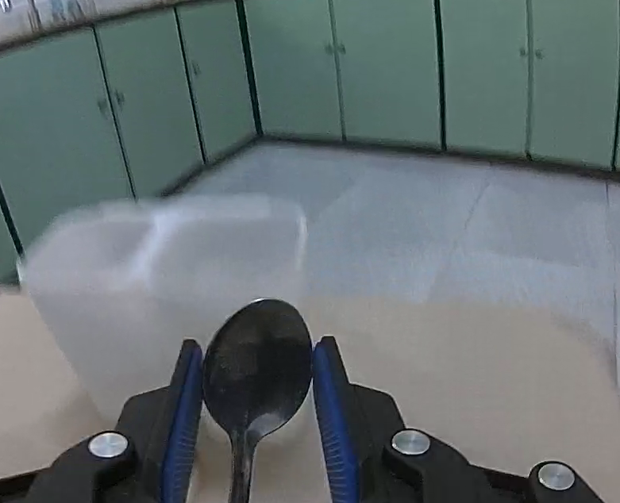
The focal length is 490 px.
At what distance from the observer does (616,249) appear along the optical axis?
127.2 centimetres

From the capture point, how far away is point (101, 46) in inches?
56.19

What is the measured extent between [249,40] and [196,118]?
513 millimetres

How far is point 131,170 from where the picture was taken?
1.67 meters

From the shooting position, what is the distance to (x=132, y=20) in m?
1.53

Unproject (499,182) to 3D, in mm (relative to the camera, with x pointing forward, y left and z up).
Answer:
(1740, -723, 253)

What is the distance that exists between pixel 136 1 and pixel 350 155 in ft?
4.38

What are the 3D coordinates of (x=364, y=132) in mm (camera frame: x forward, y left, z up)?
(2119, -249, 527)

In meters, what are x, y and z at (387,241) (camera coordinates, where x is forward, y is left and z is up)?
(1.453, -0.231, 0.028)

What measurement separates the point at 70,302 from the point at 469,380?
0.24m

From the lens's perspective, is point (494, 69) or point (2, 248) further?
point (494, 69)

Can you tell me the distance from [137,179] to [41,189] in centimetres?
40.8

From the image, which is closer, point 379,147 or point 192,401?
point 192,401

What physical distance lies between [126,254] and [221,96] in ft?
6.44

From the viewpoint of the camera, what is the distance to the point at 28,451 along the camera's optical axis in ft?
0.86

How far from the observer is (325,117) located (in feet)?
7.15

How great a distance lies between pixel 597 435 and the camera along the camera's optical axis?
241mm

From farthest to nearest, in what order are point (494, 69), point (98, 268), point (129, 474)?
point (494, 69) > point (98, 268) > point (129, 474)

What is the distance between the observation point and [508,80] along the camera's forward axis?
1682 millimetres

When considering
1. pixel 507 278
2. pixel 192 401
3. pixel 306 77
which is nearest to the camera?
pixel 192 401

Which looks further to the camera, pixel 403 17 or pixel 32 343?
pixel 403 17

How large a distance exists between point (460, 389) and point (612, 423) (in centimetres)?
10.6

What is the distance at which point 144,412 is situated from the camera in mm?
91
